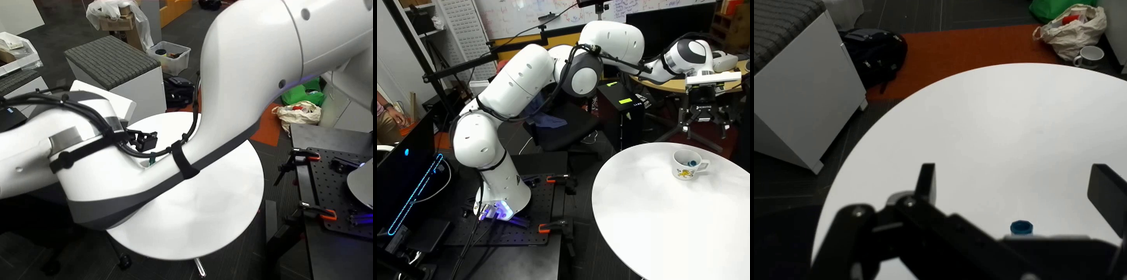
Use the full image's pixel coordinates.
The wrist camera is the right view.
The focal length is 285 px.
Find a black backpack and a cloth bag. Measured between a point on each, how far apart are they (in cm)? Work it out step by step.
Black backpack: pixel (874, 54), depth ≈ 147.8 cm
Cloth bag: pixel (1070, 31), depth ≈ 155.5 cm
Gap across the image ≈ 105.7 cm
Depth gap = 155.5 - 147.8 = 7.7 cm
Straight-line distance = sqrt(gap across the image^2 + depth gap^2) = sqrt(105.7^2 + 7.7^2) = 106.0 cm
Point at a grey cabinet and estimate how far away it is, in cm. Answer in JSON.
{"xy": [800, 101], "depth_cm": 107.6}
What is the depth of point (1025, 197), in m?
0.39
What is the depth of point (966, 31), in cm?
184.2
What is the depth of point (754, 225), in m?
0.68
